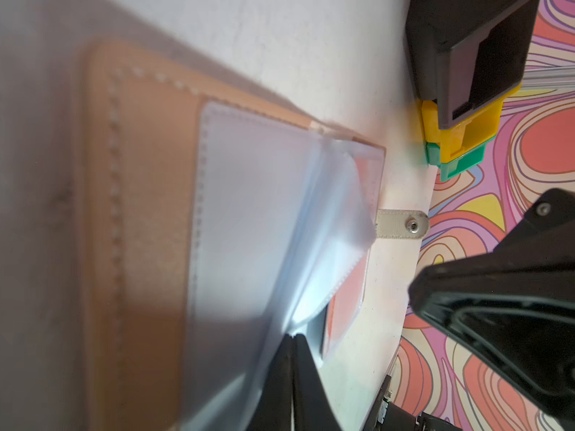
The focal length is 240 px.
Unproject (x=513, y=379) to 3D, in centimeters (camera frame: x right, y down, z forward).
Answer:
(9.9, 6.7, 10.4)

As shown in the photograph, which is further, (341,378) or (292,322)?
(341,378)

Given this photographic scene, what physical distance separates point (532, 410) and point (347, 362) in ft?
2.281

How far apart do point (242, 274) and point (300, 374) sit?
0.107ft

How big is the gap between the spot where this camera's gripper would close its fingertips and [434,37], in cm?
18.5

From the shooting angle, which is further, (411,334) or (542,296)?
(411,334)

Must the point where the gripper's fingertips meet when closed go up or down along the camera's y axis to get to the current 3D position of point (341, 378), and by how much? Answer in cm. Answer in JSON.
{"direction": "down", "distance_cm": 7.7}

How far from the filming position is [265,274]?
3.14 inches

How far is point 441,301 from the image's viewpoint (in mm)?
102

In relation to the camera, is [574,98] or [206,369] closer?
[206,369]

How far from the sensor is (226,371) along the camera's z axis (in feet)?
0.242

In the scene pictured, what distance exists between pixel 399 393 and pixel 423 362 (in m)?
0.113

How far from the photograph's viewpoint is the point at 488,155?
0.658 meters

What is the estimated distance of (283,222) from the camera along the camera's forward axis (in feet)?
0.266

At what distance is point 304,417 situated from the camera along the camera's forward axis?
5.8 centimetres

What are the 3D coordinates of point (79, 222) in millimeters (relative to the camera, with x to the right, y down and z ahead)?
(-32, 1, 38)

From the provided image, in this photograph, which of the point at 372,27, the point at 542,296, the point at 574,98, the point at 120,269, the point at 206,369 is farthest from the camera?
the point at 574,98

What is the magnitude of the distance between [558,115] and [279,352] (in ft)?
2.971

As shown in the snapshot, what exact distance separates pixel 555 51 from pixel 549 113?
0.136m

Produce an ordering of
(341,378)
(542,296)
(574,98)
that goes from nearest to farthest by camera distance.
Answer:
(542,296) < (341,378) < (574,98)

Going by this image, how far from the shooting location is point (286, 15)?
0.199 ft

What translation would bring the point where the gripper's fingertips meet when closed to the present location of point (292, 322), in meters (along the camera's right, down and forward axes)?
(0.001, -0.009, 0.005)

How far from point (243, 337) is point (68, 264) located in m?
0.053

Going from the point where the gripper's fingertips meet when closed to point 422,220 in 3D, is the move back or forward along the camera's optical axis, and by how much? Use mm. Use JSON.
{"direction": "forward", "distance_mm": 72}

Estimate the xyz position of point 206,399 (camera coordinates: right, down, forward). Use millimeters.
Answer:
(-23, 48, 69)

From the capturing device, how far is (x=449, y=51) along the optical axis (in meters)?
0.137

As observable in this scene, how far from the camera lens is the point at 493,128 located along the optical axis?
307 mm
